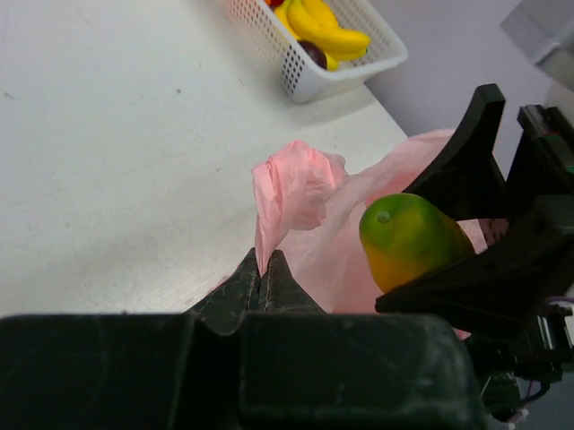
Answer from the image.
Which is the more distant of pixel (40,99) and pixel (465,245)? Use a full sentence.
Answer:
Of pixel (40,99) and pixel (465,245), the more distant from the viewpoint is pixel (40,99).
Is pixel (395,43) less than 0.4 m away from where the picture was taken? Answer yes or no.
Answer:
No
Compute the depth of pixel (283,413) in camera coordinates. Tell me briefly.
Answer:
The distance between the lens and pixel (283,413) is 0.030 m.
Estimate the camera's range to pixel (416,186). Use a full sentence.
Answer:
Seen from the camera, pixel (416,186) lies at a depth of 0.239 m.
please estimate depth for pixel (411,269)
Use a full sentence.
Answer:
The distance from the camera to pixel (411,269) comes out to 0.206 m.
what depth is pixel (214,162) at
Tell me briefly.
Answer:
Pixel (214,162) is at a depth of 0.487 m.
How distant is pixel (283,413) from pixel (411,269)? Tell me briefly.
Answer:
Pixel (411,269) and pixel (283,413) are 0.193 m apart.
